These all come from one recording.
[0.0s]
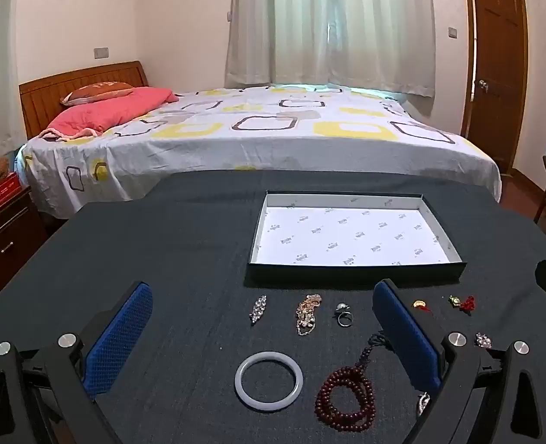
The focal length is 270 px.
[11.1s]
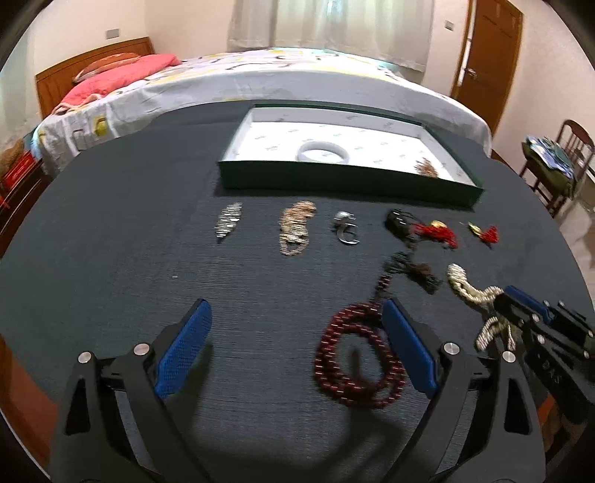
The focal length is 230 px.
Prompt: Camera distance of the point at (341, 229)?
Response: 8.1 inches from the camera.

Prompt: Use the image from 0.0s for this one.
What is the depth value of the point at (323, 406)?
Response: Depth: 8.3 inches.

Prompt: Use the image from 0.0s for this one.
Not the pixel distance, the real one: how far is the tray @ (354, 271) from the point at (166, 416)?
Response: 11.2 inches

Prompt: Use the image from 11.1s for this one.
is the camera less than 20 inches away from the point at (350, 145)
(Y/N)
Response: Y

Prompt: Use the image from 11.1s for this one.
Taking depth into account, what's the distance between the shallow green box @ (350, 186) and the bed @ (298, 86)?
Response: They're about 17.7 inches apart.

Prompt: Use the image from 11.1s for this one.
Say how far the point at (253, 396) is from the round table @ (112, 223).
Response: ~9.1 inches

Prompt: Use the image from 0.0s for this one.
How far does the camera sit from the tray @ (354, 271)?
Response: Close to 13.3 inches.

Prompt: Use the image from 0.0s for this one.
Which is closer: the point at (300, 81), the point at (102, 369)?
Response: The point at (102, 369), it seems.

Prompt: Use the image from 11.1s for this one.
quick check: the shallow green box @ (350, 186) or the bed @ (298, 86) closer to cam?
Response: The shallow green box is closer to the camera.

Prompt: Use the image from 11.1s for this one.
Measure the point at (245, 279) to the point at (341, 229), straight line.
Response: ~3.8 inches

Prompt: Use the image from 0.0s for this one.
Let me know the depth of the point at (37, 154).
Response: Close to 32.7 inches.

